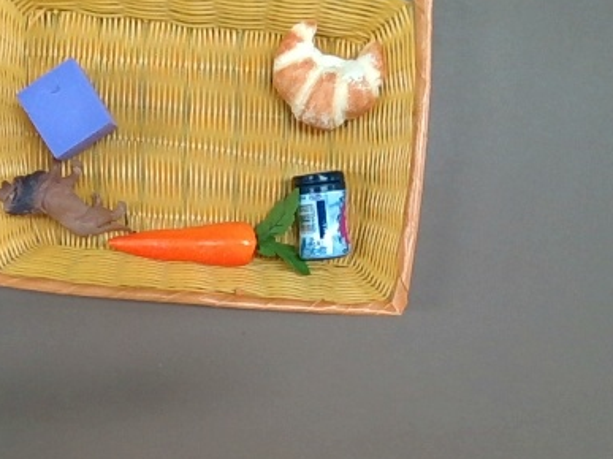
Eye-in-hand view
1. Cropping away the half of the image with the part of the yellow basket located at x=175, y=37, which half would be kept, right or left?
right
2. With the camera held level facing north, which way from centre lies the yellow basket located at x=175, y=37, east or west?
west
